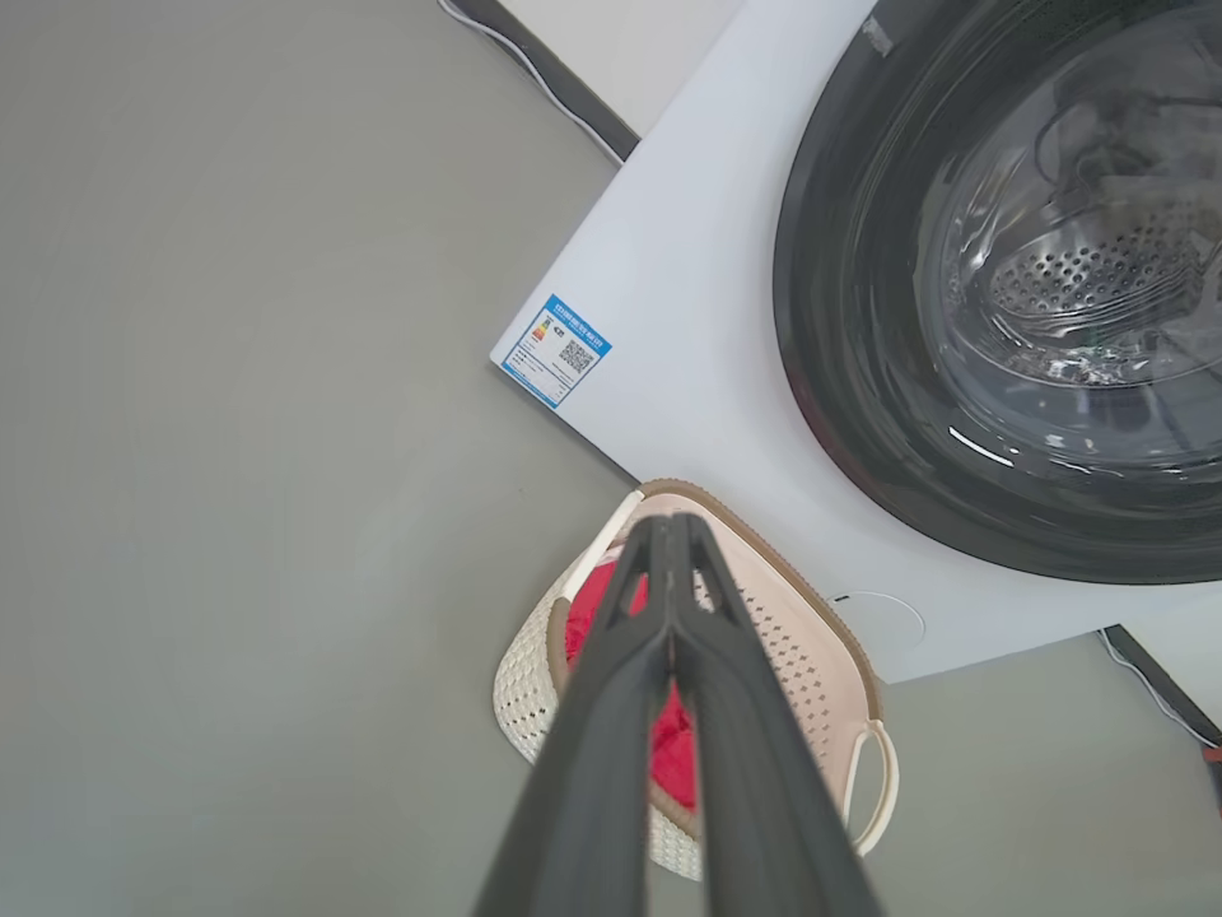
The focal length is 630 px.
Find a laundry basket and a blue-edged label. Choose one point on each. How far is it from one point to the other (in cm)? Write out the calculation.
Laundry basket: at (819, 664), depth ≈ 56.6 cm
Blue-edged label: at (559, 352), depth ≈ 61.0 cm
Difference in the image plane ≈ 38.1 cm
Depth difference = 61.0 - 56.6 = 4.4 cm
Distance = √(difference in the image plane² + depth difference²) = √(38.1² + 4.4²) = 38.4 cm
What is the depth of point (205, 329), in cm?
46.1
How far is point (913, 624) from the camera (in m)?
0.685
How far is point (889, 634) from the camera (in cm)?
70.9
